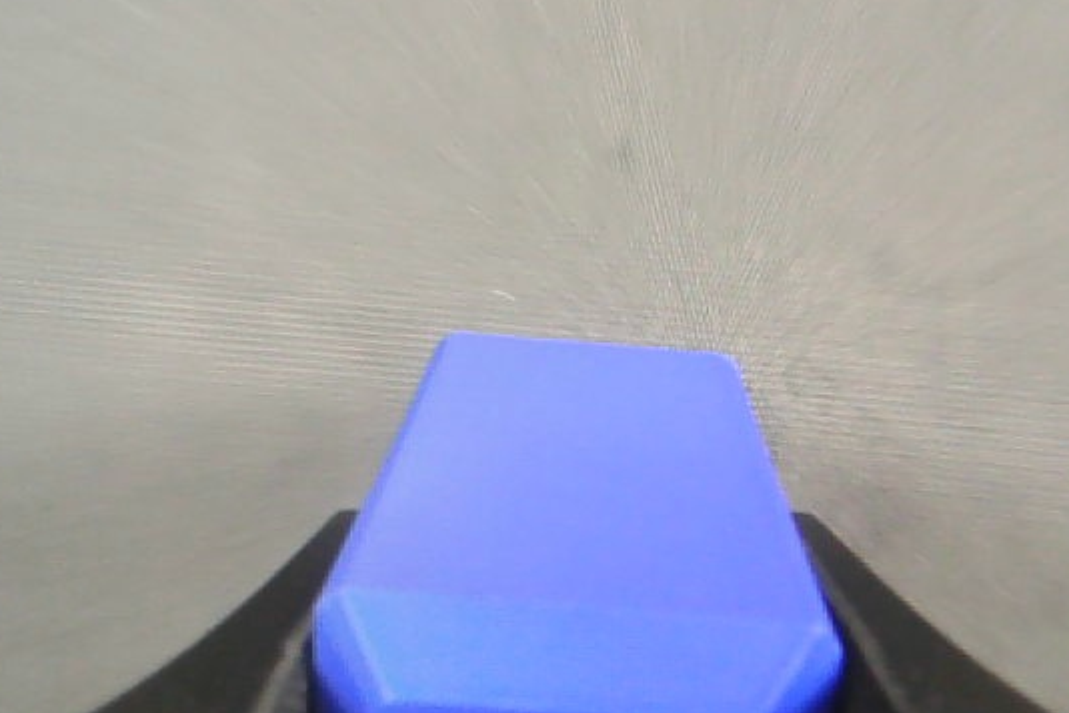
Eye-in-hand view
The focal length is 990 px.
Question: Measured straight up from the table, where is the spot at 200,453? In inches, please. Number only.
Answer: 0.0

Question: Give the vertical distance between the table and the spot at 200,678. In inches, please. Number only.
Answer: 8.4

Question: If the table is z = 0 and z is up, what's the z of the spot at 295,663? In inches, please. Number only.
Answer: 8.4

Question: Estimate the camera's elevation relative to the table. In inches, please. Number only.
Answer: 11.5

